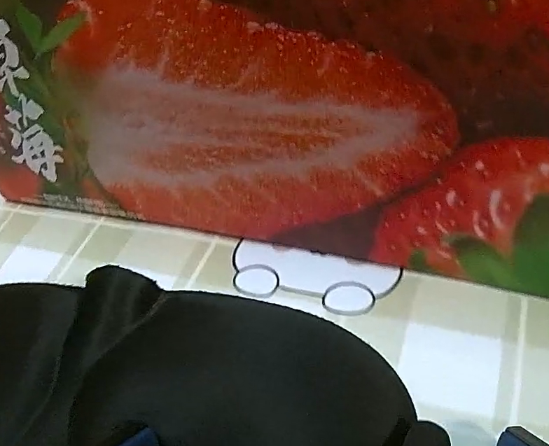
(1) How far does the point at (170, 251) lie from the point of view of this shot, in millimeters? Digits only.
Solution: 228
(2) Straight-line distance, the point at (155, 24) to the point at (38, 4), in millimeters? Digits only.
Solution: 54
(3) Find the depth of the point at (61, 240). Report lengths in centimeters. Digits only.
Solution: 24.7
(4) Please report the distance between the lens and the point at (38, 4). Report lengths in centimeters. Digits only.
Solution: 17.3
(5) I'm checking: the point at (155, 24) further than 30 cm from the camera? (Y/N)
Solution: N
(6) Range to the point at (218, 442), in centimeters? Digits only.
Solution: 12.6
